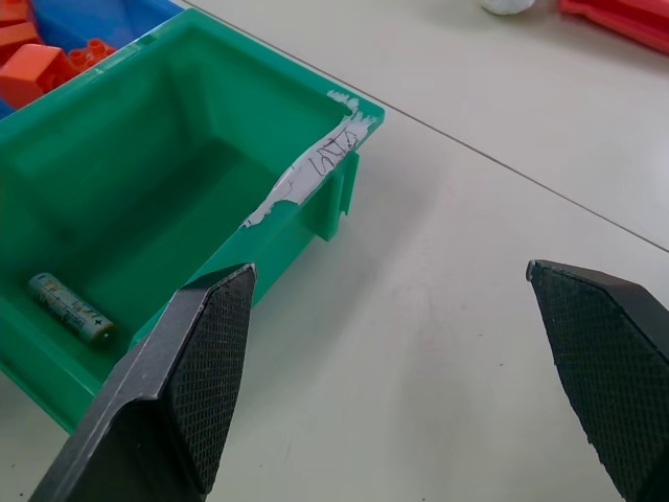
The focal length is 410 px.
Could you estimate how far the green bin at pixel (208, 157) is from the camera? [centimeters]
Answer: From the viewpoint of this photo, the green bin at pixel (208, 157) is 25.9 cm away.
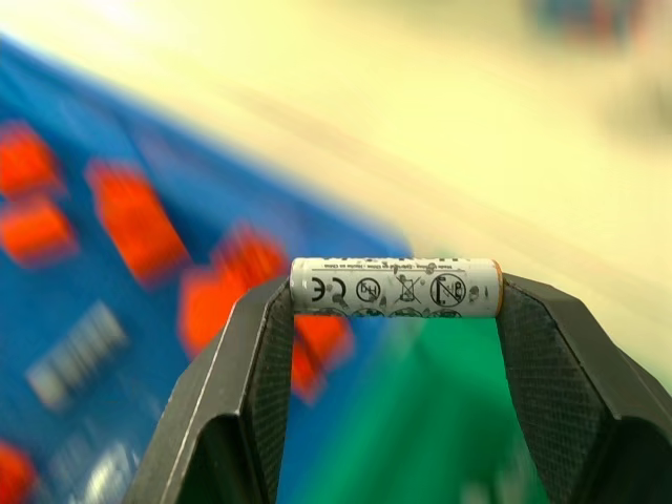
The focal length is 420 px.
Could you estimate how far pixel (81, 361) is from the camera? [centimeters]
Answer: From the viewpoint of this photo, pixel (81, 361) is 19.9 cm away.
